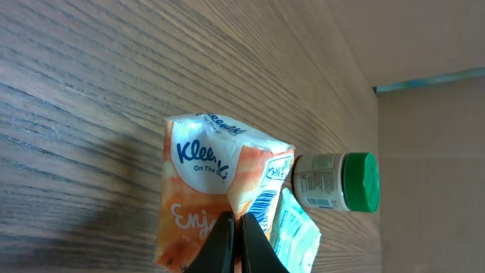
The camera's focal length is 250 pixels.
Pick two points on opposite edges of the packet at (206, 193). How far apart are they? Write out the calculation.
Real size: about 5.0 cm
Opposite edges: (161, 190), (278, 199)
Size in the image = sqrt((278 - 161)^2 + (199 - 190)^2) = 117 px
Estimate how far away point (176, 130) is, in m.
0.100
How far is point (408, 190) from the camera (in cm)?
63.3
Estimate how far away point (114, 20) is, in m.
0.152
